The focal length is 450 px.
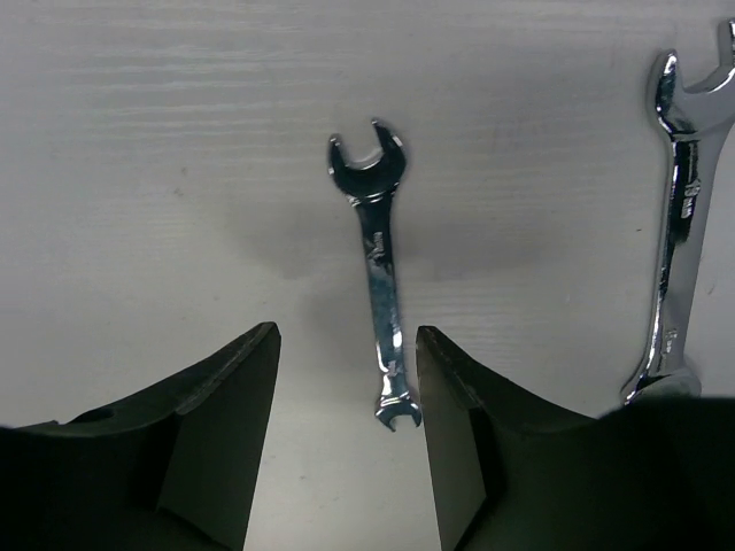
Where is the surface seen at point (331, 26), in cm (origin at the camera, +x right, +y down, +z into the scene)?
(-0.9, -7.0, 12.2)

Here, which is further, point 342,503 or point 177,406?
point 342,503

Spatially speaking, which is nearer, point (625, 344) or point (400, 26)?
point (400, 26)

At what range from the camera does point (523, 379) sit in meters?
0.190

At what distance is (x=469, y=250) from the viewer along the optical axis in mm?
158

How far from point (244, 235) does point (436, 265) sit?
0.226 ft

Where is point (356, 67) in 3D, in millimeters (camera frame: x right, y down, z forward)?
(-2, -61, 127)

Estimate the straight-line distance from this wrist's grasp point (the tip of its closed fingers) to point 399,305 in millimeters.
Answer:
30

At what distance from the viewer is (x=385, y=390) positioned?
0.194 metres

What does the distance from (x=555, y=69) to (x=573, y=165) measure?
3.0 centimetres

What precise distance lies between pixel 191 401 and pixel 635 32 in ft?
0.475

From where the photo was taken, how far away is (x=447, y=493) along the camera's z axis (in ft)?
0.325

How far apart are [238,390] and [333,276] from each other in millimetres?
66

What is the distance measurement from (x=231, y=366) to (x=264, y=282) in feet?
0.215

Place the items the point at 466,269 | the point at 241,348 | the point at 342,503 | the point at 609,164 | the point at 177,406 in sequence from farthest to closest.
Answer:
the point at 342,503, the point at 466,269, the point at 609,164, the point at 241,348, the point at 177,406

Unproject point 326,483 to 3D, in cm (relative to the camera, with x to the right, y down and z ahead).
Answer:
(-1.9, 10.4, 23.2)

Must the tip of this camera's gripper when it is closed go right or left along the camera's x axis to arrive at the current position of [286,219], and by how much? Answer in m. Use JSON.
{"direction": "left", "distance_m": 0.020}

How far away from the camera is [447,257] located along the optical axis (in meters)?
0.159

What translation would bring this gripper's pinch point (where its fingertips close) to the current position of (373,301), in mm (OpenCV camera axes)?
(10, -10, 20)

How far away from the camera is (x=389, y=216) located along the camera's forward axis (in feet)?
0.496

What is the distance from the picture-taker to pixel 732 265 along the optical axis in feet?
0.523

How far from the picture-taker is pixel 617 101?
130mm

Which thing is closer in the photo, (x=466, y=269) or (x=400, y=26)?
(x=400, y=26)

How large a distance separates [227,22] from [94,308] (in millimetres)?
118

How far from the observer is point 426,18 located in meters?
0.120

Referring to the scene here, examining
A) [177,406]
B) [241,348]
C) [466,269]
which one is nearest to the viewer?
[177,406]

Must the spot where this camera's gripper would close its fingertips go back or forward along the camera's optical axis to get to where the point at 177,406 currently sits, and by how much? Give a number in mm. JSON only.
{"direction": "back", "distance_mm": 70}
